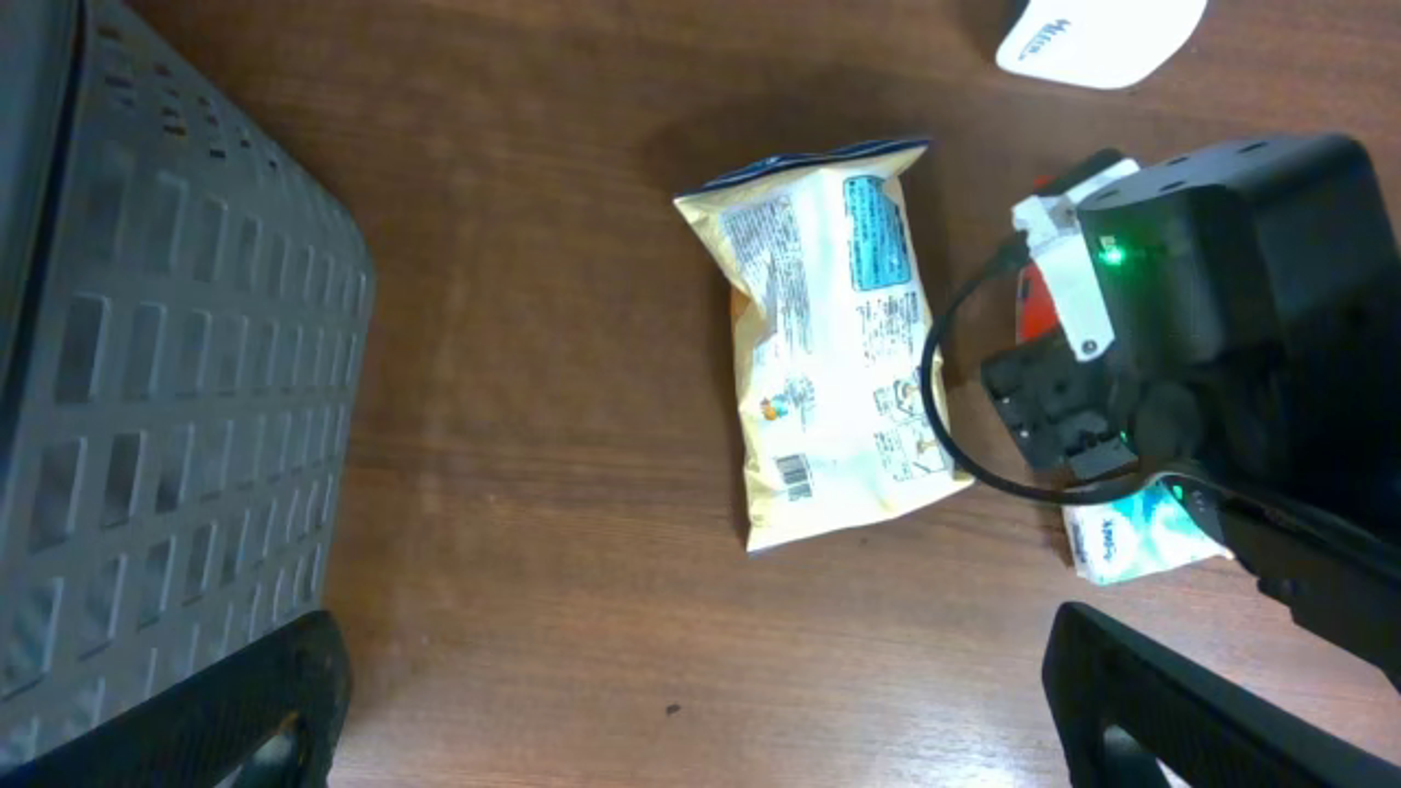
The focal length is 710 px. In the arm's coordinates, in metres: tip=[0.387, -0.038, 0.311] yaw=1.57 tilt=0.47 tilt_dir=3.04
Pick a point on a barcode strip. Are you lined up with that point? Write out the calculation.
Barcode strip: pixel (795, 471)
Where the gripper would land: (675, 461)
Gap right in the image ≈ 0.065 m
Gap up in the image ≈ -0.002 m
Image right, in the arm's axes = (cos(yaw), sin(yaw)) = (cos(1.57), sin(1.57)) = (0.001, 1.000)
Image up, in the arm's axes = (-sin(yaw), cos(yaw)) = (-1.000, 0.001)
Move = gap right × image right + gap up × image up = 0.065 × (0.001, 1.000) + (-0.002) × (-1.000, 0.001) = (0.002, 0.065) m
Goal = tip + move = (0.387, -0.038) + (0.002, 0.065) = (0.389, 0.027) m
Length of the move = √(0.002² + 0.065²) = 0.065 m
Lined up (within 0.02 m)? 0.065 ≥ 0.02, so no
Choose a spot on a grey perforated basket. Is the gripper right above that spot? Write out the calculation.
Grey perforated basket: pixel (187, 276)
Where the gripper would land: (675, 461)
Gap right in the image ≈ -0.150 m
Gap up in the image ≈ 0.071 m
Image right, in the arm's axes = (cos(yaw), sin(yaw)) = (cos(1.57), sin(1.57)) = (0.001, 1.000)
Image up, in the arm's axes = (-sin(yaw), cos(yaw)) = (-1.000, 0.001)
Move = gap right × image right + gap up × image up = -0.150 × (0.001, 1.000) + 0.071 × (-1.000, 0.001) = (-0.071, -0.150) m
Goal = tip + move = (0.387, -0.038) + (-0.071, -0.150) = (0.316, -0.188) m
Length of the move = √((-0.071)² + (-0.150)²) = 0.166 m
Lined up (within 0.02 m)? 0.166 ≥ 0.02, so no
